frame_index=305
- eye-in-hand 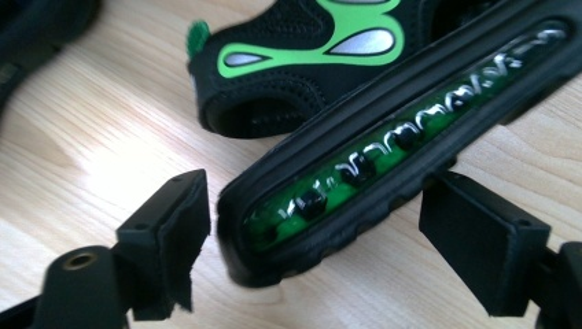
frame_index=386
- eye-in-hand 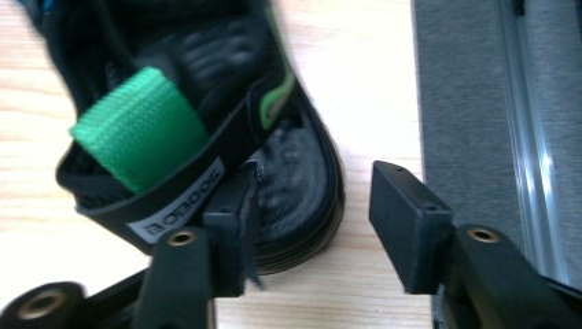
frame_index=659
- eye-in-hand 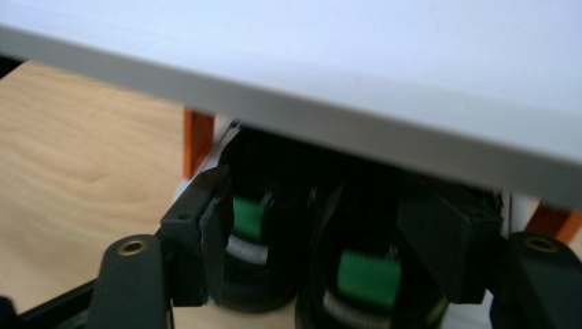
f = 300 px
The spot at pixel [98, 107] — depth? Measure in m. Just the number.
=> 0.306
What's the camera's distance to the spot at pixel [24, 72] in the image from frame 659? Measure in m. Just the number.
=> 0.350
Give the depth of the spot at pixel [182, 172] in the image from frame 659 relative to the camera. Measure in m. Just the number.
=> 0.254
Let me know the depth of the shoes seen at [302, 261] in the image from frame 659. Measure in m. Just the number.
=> 0.176
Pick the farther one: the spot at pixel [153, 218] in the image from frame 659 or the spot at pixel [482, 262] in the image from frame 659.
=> spot at pixel [153, 218] in the image from frame 659
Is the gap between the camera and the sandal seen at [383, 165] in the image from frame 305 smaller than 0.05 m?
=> No.
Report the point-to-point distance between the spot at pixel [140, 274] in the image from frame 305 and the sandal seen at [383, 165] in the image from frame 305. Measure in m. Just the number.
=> 0.061
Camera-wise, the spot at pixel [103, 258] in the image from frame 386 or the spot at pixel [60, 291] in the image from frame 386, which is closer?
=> spot at pixel [60, 291] in the image from frame 386
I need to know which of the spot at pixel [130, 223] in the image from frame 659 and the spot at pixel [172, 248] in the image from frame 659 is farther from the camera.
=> spot at pixel [130, 223] in the image from frame 659
